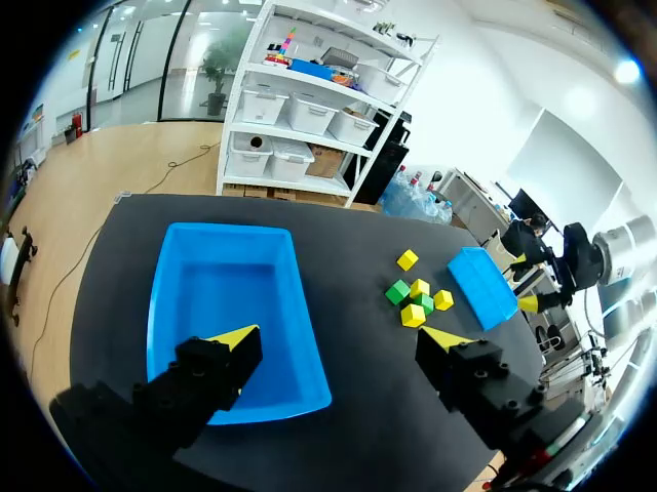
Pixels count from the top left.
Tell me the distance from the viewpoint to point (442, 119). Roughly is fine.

2.0 meters

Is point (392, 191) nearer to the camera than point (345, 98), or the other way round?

Point (345, 98)

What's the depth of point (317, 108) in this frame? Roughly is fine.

1.2 meters

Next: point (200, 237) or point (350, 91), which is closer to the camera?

Point (200, 237)

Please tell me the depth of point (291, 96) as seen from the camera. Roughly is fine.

1.2 meters

